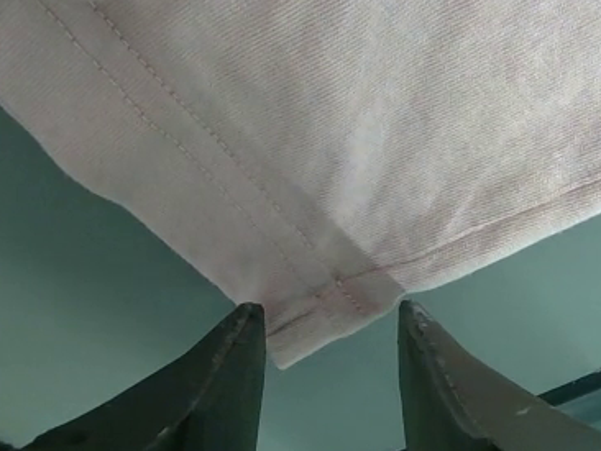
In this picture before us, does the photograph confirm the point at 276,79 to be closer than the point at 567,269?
Yes

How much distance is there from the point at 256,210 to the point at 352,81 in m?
0.036

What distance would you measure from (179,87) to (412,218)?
56 millimetres

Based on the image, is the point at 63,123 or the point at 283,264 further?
the point at 283,264

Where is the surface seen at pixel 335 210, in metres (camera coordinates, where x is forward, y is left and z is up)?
(0.138, -0.008, 0.003)

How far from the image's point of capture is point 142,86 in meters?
0.119

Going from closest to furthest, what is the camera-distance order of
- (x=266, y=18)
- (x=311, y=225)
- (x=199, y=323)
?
(x=266, y=18), (x=311, y=225), (x=199, y=323)

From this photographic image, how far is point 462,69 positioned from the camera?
0.385 feet

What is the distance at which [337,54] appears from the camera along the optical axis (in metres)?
0.115

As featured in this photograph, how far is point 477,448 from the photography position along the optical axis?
6.7 cm

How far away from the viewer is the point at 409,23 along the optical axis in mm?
112

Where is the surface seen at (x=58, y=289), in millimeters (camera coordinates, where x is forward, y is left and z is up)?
(157, 58, -16)

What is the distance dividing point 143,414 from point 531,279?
0.106m

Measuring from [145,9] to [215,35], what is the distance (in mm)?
12

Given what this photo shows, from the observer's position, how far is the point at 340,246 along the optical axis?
14.4 centimetres

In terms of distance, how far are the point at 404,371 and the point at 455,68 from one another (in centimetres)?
6.0

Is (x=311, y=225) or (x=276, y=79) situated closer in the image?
(x=276, y=79)

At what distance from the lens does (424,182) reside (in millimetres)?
133

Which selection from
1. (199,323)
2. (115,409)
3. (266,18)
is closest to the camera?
(115,409)

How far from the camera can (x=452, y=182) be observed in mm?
133

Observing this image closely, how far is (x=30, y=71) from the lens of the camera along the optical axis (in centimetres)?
11.7

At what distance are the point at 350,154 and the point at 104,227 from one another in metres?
0.057

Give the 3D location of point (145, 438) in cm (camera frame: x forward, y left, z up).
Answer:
(7.3, 1.8, -2.4)
